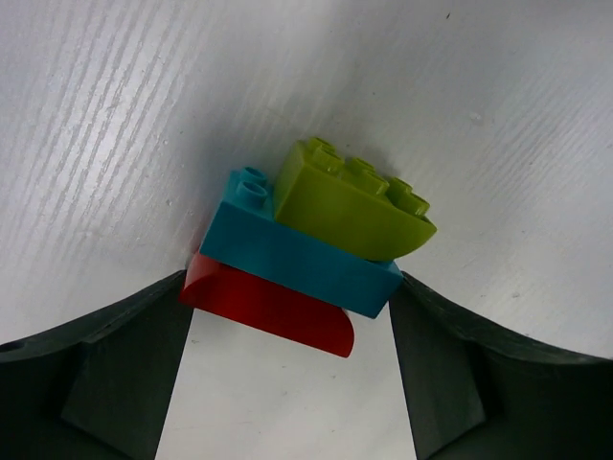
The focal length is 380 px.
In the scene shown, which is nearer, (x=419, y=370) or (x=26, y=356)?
(x=26, y=356)

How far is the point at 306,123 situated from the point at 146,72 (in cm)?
5.3

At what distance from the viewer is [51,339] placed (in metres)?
0.079

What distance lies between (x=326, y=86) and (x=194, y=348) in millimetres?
119

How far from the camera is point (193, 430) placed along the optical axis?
0.186 m

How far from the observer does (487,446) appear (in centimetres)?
7.2

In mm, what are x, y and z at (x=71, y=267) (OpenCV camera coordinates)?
(-88, 12, 140)

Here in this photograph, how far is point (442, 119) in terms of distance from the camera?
5.12 inches

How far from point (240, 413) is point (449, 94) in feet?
0.551

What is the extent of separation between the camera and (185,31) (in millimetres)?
111

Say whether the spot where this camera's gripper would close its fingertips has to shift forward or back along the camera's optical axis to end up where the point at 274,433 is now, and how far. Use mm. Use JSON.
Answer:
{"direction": "forward", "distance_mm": 43}

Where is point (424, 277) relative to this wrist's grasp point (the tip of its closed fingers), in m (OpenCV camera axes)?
(0.057, 0.001, 0.009)

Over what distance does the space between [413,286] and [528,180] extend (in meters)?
0.067

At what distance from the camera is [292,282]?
0.381 ft

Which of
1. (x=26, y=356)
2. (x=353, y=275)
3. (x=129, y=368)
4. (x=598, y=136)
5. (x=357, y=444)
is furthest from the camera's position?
(x=357, y=444)

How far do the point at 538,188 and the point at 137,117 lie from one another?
5.89 inches

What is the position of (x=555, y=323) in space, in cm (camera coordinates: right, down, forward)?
(12.2, 4.2, 17.8)

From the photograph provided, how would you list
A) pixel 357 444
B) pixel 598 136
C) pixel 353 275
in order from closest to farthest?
pixel 353 275
pixel 598 136
pixel 357 444

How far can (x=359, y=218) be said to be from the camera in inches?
4.30

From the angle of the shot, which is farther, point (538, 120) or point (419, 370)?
point (538, 120)

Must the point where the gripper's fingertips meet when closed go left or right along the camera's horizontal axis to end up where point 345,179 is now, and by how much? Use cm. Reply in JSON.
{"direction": "right", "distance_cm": 1.8}

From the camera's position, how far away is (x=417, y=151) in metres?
0.134

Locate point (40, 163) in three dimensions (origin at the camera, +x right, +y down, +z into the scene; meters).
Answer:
(-0.087, -0.024, 0.123)

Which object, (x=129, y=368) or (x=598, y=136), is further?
(x=598, y=136)

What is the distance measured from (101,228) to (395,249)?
0.104m

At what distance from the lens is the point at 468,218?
0.486 feet

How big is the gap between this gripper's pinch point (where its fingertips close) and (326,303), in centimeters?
2.9
